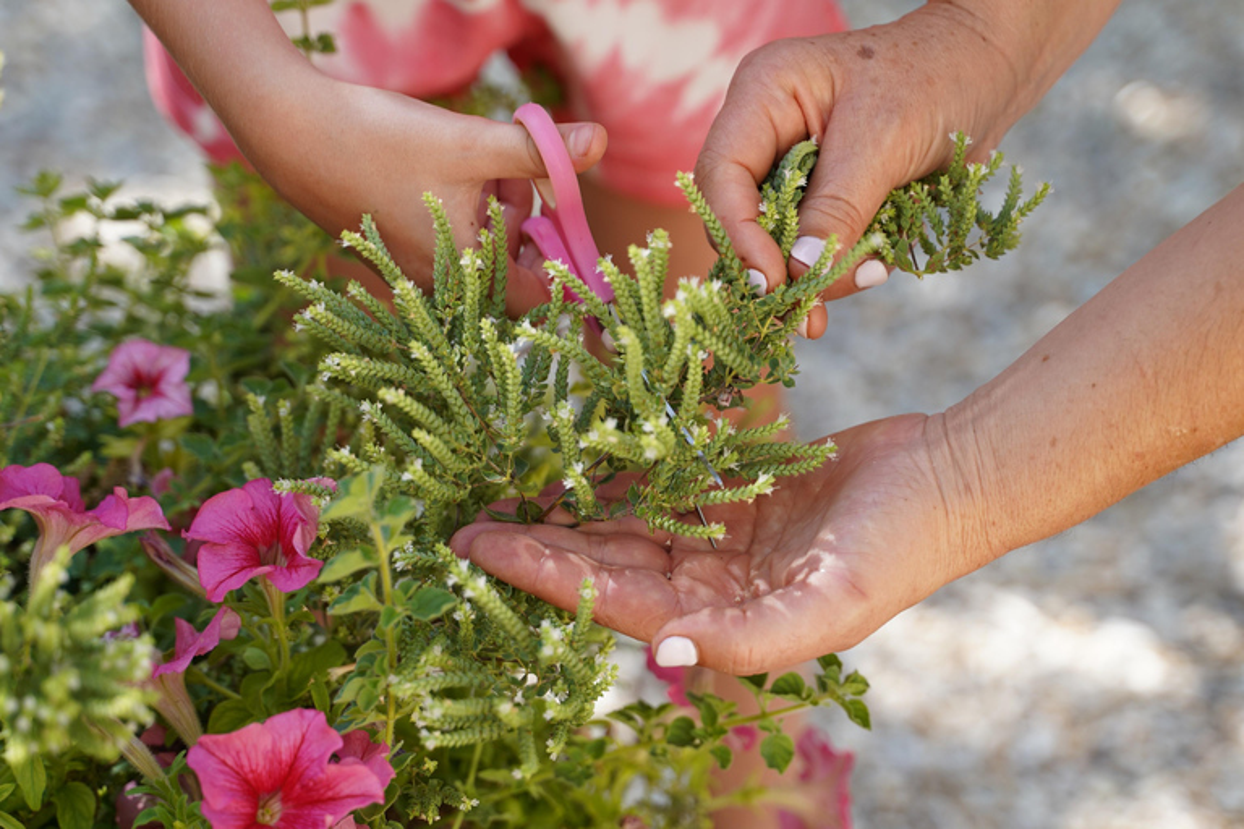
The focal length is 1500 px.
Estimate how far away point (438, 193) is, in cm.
60.6
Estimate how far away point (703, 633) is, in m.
0.533
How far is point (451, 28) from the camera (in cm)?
78.4
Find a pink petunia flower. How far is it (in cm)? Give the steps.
Pixel: (255, 538)
Endpoints: (200, 549), (318, 525)
Span in pixels = √((318 − 200)² + (549 − 525)²) = 120 px
Actual span ≈ 4.2 cm
Depth = focal length × actual span / span in pixels = 1500 × 4.2 / 120 = 52.5 cm
